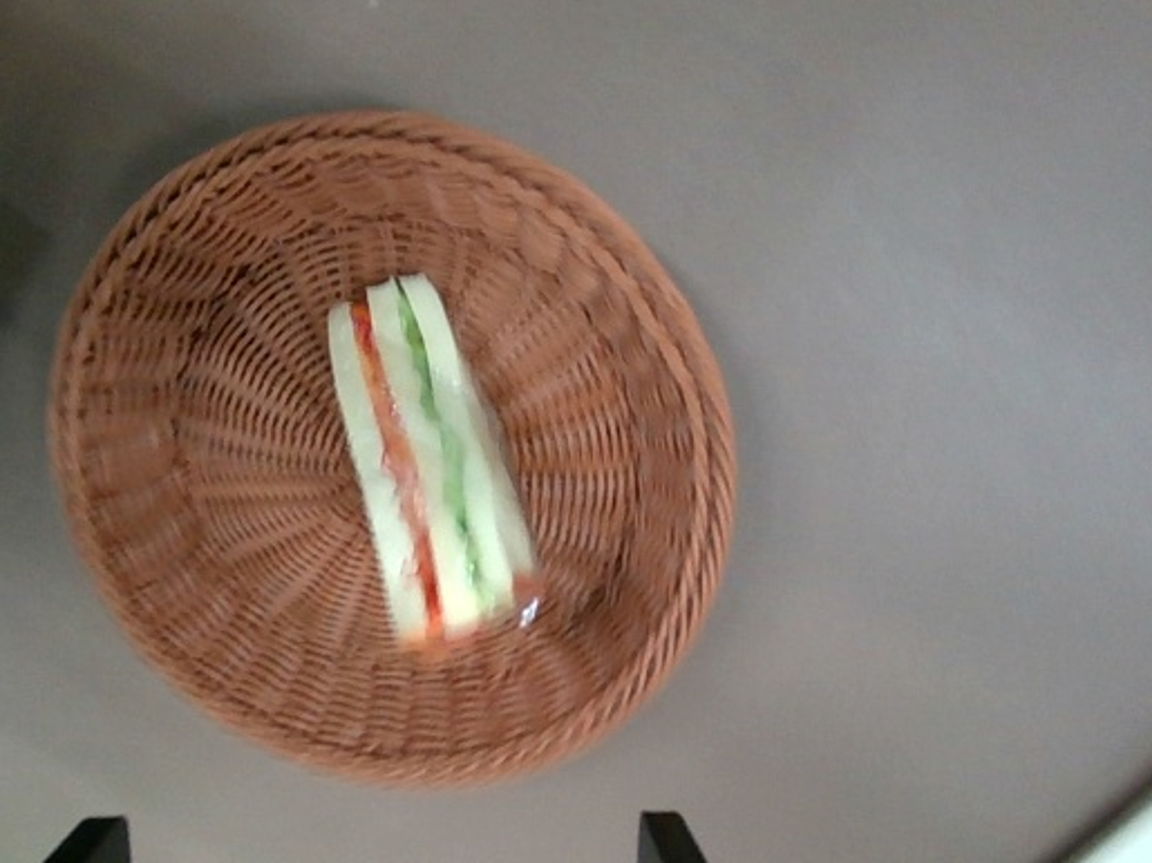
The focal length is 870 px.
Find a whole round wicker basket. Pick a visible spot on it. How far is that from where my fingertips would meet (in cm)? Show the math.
Where the fingertips would meet: at (438, 812), depth ≈ 16.3 cm
Whole round wicker basket: at (206, 638), depth ≈ 41.2 cm
Forward = object depth - fingertip depth = 41.2 - 16.3 = 24.9 cm
Right of the fingertips ≈ -12.9 cm
Down from the fingertips ≈ -0.3 cm
Total distance = √(forward² + right² + down²) = √(24.9² + (-12.9)² + (-0.3)²) = 28.0 cm
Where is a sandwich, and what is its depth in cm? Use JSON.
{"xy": [428, 484], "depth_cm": 29.4}
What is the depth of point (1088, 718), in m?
0.41
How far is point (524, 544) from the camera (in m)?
0.31
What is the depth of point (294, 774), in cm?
48.5
